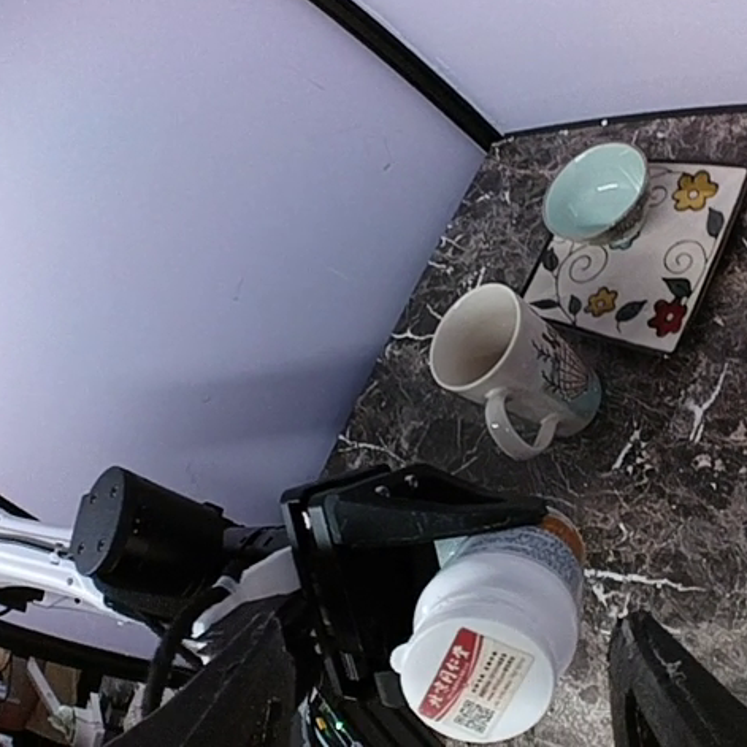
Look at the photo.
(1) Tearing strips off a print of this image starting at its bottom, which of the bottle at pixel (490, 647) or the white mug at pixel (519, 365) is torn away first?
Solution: the bottle
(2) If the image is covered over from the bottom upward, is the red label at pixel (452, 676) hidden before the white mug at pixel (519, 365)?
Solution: yes
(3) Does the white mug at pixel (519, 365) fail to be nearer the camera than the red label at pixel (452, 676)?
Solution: yes
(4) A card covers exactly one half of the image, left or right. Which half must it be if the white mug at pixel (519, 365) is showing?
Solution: left
